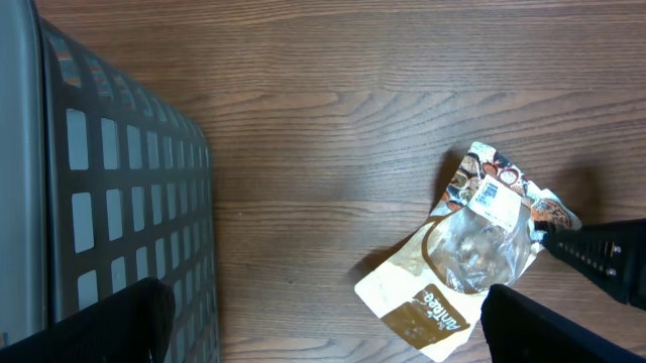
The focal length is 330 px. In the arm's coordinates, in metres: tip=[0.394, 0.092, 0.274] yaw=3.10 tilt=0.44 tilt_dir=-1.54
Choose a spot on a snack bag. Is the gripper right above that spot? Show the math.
Snack bag: pixel (471, 250)
Spot straight below the gripper: (331, 207)
Offset right in the image ≈ 0.142 m
Offset up in the image ≈ -0.038 m
Image right, in the arm's axes = (cos(yaw), sin(yaw)) = (cos(3.10), sin(3.10)) = (-0.999, 0.042)
Image up, in the arm's axes = (-sin(yaw), cos(yaw)) = (-0.042, -0.999)
Move = offset right × image right + offset up × image up = 0.142 × (-0.999, 0.042) + (-0.038) × (-0.042, -0.999) = (-0.140, 0.044) m
Target = tip + move = (0.394, 0.092) + (-0.140, 0.044) = (0.254, 0.136) m
Length of the move = √((-0.140)² + 0.044²) = 0.147 m
Lined up (within 0.02 m)? 0.147 ≥ 0.02, so no
